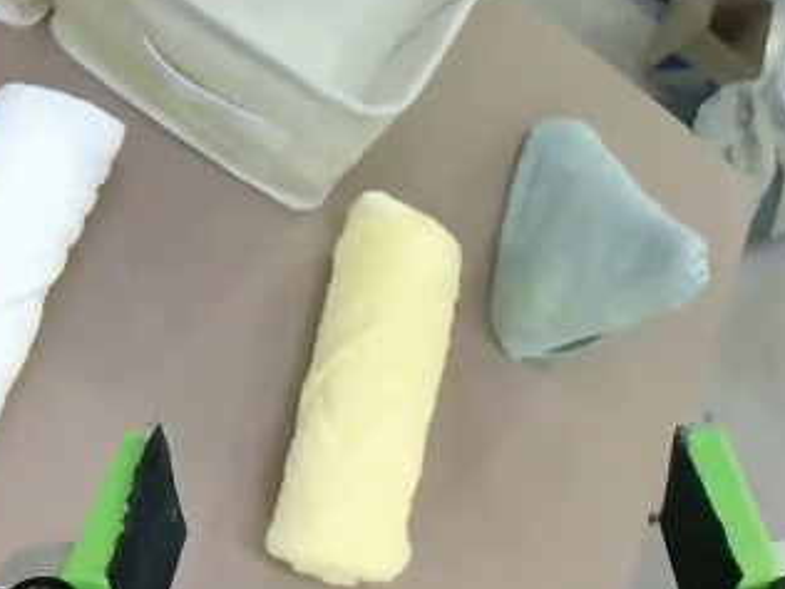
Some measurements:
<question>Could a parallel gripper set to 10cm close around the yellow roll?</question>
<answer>Yes.</answer>
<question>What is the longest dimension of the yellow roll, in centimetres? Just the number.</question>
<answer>22.0</answer>
